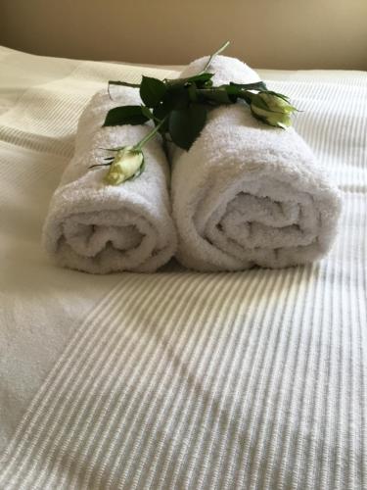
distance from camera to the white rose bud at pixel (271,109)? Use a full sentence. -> In camera coordinates, the white rose bud at pixel (271,109) has a depth of 93.7 centimeters.
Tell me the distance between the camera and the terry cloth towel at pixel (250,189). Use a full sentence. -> Seen from the camera, the terry cloth towel at pixel (250,189) lies at a depth of 85.8 centimeters.
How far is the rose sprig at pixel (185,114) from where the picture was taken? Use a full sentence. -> The depth of the rose sprig at pixel (185,114) is 98.8 centimeters.
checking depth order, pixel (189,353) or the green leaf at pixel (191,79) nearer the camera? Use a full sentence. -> Comparing pixel (189,353) and the green leaf at pixel (191,79), the smaller distance from the camera belongs to pixel (189,353).
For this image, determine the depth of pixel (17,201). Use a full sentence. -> From the viewpoint of this photo, pixel (17,201) is 102.9 centimeters away.
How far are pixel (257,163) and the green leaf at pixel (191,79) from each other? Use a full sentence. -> The distance of pixel (257,163) from the green leaf at pixel (191,79) is about 24.6 centimeters.
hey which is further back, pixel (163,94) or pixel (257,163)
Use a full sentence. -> Of pixel (163,94) and pixel (257,163), the more remote from the camera is pixel (163,94).
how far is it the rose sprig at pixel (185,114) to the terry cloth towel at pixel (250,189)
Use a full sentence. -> The actual distance between the rose sprig at pixel (185,114) and the terry cloth towel at pixel (250,189) is close to 17.7 centimeters.
